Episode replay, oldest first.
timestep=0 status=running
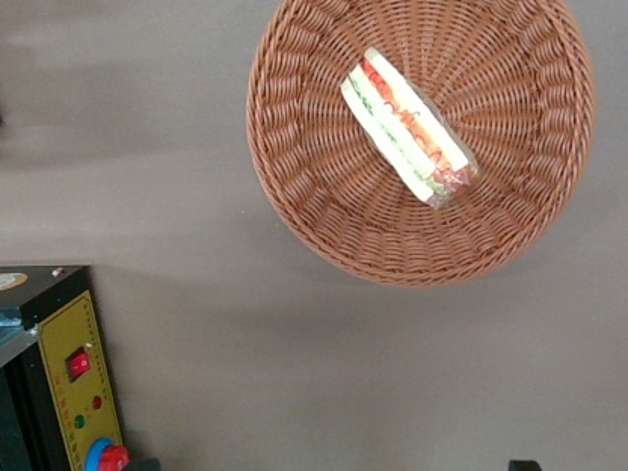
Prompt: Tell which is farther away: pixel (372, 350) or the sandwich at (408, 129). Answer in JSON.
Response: {"answer": "pixel (372, 350)"}

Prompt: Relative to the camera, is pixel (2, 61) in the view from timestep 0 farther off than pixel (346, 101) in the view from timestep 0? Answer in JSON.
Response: {"answer": true}

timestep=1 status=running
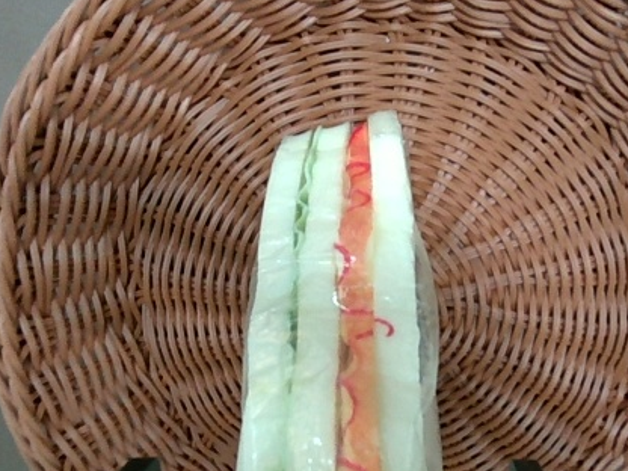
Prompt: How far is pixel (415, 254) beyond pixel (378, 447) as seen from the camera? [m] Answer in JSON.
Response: {"answer_m": 0.04}

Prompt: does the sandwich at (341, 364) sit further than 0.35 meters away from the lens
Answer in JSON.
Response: {"answer": false}

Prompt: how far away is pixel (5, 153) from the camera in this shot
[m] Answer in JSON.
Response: {"answer_m": 0.22}

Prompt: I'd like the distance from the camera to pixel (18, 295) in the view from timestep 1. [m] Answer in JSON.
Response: {"answer_m": 0.23}

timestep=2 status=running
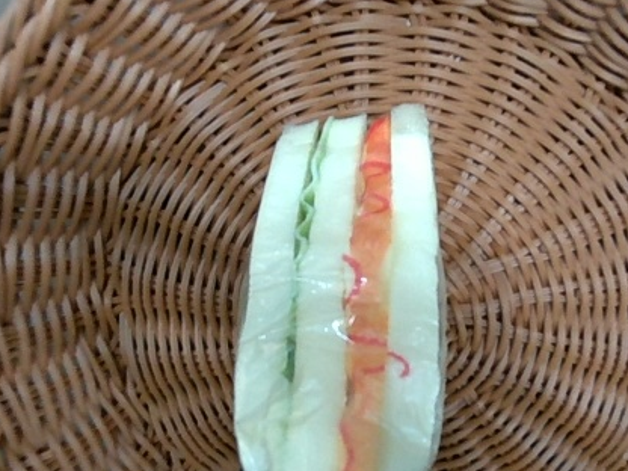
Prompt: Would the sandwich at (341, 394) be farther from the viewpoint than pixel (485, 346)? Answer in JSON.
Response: {"answer": false}

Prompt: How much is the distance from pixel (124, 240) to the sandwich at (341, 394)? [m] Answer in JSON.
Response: {"answer_m": 0.13}

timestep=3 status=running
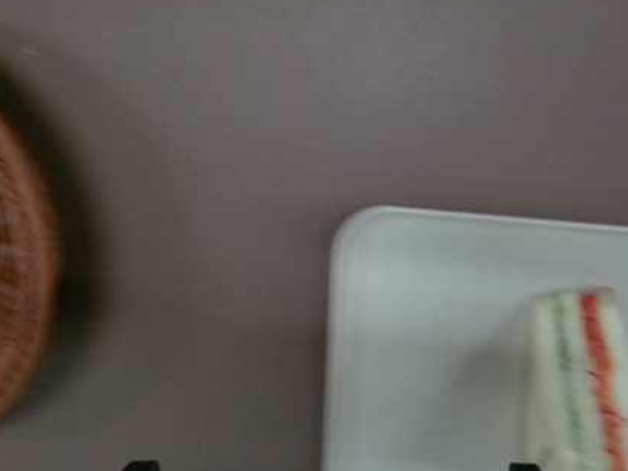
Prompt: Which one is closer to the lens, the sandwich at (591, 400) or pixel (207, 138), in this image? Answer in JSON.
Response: {"answer": "sandwich at (591, 400)"}

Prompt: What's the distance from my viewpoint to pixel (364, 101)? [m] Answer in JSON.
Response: {"answer_m": 0.36}

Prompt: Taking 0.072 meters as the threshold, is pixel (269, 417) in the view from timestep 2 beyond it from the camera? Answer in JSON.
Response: {"answer": true}

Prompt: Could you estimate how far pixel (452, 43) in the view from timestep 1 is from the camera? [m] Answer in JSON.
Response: {"answer_m": 0.23}

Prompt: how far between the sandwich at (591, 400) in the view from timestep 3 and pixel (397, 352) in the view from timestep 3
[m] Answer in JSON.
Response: {"answer_m": 0.13}

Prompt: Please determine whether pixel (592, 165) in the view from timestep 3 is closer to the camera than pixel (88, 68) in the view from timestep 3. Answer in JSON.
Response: {"answer": true}

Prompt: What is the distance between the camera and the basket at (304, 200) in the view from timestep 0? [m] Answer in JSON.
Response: {"answer_m": 0.55}

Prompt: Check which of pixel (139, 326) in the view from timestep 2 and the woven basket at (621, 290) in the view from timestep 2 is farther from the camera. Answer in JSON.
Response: {"answer": "pixel (139, 326) in the view from timestep 2"}

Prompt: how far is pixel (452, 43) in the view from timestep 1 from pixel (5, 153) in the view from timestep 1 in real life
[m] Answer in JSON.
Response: {"answer_m": 0.17}

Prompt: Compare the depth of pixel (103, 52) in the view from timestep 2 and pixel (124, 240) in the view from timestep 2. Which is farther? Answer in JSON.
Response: {"answer": "pixel (124, 240) in the view from timestep 2"}

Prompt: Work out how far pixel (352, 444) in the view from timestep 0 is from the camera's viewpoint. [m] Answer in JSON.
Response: {"answer_m": 0.66}

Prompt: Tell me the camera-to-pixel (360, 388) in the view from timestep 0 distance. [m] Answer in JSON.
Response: {"answer_m": 0.64}

